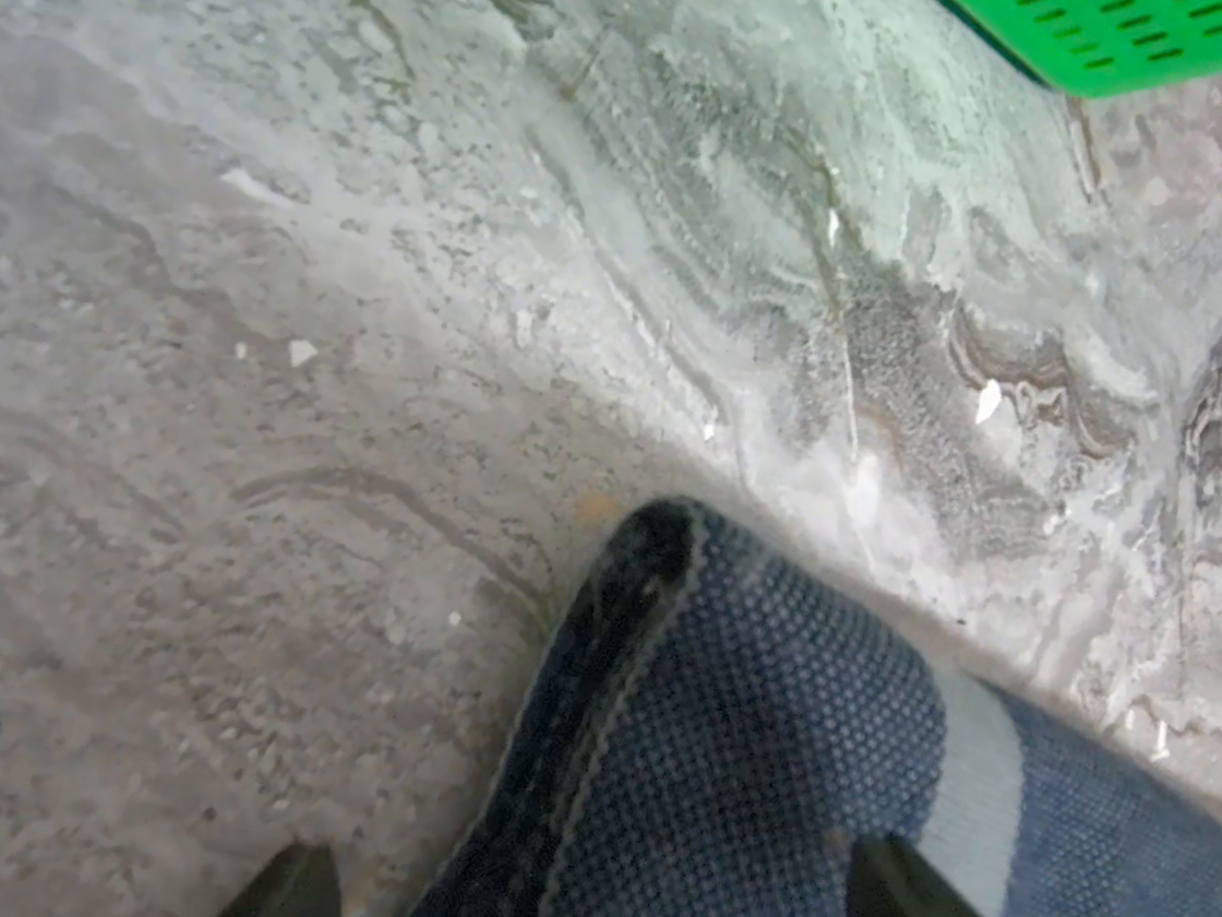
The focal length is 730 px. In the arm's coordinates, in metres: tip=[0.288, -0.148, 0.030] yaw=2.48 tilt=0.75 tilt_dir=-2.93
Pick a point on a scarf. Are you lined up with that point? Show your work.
Scarf: pixel (753, 799)
Where the gripper would land if it went straight down: (594, 863)
Gap right in the picture: about 0.022 m
Gap up in the picture: about 0.006 m
Picture right, in the arm's axes = (cos(yaw), sin(yaw)) = (cos(2.48), sin(2.48)) = (-0.789, 0.614)
Picture up, in the arm's axes = (-sin(yaw), cos(yaw)) = (-0.614, -0.789)
Move = gap right * picture right + gap up * picture up = 0.022 * (-0.789, 0.614) + 0.006 * (-0.614, -0.789) = (-0.021, 0.009) m
Goal = tip + move = (0.288, -0.148) + (-0.021, 0.009) = (0.267, -0.139) m
Length of the move = sqrt((-0.021)^2 + 0.009^2) = 0.023 m
Lined up (within 0.02 m)? 0.023 >= 0.02, so no
